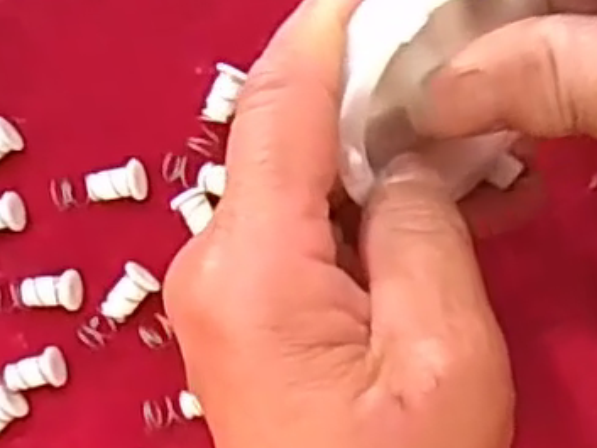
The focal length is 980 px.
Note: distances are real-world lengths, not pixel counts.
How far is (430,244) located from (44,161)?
15.2cm

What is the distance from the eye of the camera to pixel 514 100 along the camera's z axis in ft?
0.641

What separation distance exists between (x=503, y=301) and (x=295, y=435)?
0.366 ft

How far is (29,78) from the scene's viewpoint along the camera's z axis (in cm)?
30.6

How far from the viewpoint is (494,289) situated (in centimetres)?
26.7

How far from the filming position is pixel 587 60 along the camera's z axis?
0.187 m

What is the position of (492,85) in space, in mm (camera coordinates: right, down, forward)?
(39, -28, 196)

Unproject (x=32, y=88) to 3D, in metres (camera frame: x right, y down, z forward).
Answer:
(-0.081, -0.041, 0.305)

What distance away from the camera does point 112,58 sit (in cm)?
30.4

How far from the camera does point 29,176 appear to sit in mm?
300

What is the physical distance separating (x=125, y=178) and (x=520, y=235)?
0.373ft

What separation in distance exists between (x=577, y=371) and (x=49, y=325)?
0.151 m

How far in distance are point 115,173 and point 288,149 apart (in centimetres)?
11.6

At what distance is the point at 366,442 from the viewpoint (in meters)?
0.169

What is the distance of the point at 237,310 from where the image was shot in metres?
0.175

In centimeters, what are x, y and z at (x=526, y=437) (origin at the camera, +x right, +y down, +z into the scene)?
(6.2, 5.8, 26.4)

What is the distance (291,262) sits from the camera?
0.175 m
